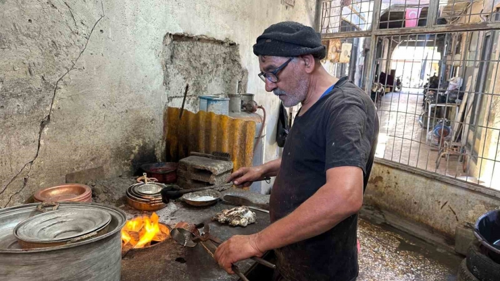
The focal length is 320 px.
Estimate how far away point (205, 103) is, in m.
4.090
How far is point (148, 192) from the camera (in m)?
2.864
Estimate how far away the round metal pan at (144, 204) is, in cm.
278.3
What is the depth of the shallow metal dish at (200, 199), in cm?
296.3
